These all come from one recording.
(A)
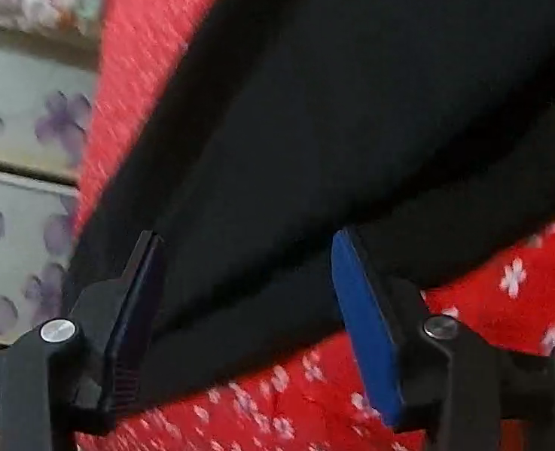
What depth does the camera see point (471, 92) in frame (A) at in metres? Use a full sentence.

Seen from the camera, point (471, 92) in frame (A) lies at a depth of 0.119 meters.

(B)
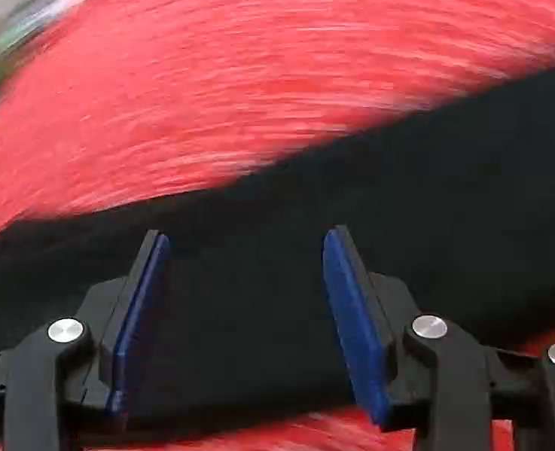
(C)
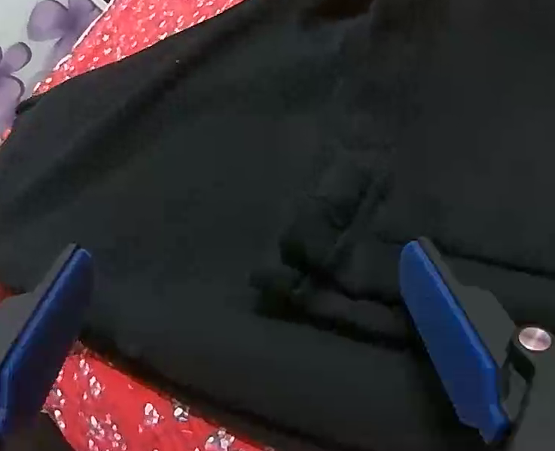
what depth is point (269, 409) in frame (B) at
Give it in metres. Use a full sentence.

From the look of it, point (269, 409) in frame (B) is 0.215 meters from the camera.

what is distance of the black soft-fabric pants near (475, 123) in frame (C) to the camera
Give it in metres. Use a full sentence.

From the lens, the black soft-fabric pants near (475, 123) in frame (C) is about 0.156 meters away.

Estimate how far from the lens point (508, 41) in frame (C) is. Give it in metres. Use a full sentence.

The range from the camera to point (508, 41) in frame (C) is 0.157 meters.

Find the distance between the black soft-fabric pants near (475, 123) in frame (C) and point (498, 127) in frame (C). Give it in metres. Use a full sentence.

The estimated distance from point (498, 127) in frame (C) to the black soft-fabric pants near (475, 123) in frame (C) is 0.009 meters.

